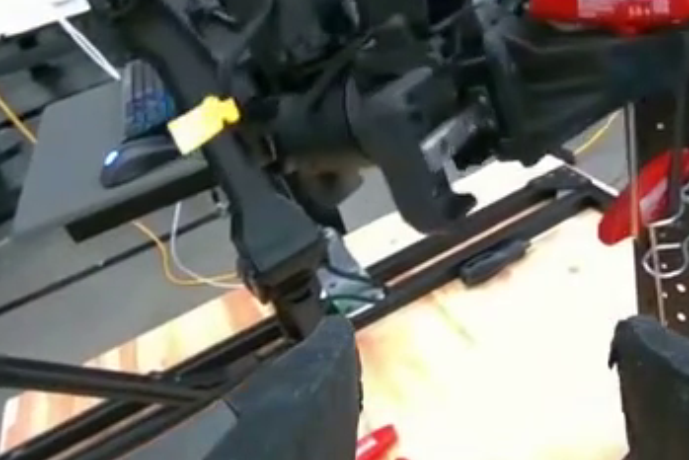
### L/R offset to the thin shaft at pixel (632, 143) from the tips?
right by 109 mm

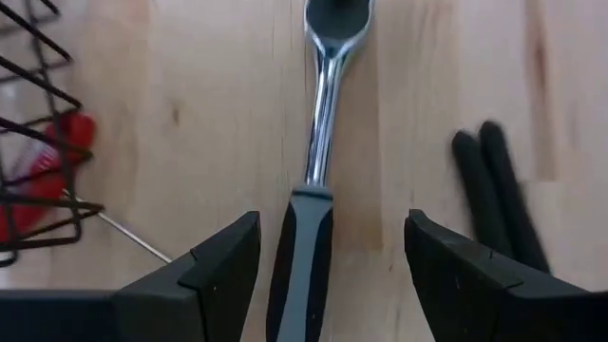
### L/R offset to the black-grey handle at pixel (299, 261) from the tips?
left by 13 mm

